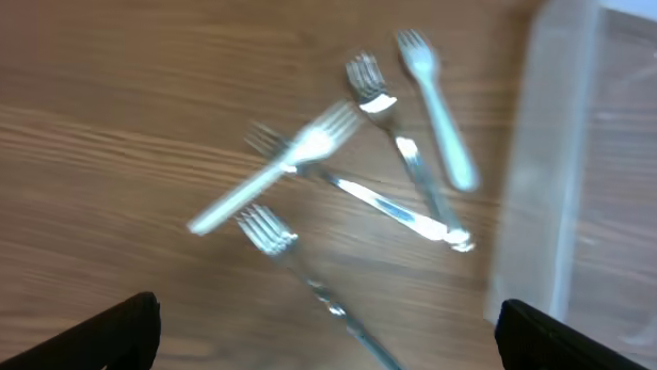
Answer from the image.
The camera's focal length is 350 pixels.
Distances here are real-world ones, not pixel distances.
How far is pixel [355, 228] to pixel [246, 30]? about 20.9 cm
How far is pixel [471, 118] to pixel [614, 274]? about 18.6 cm
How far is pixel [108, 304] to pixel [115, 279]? about 2.0 cm
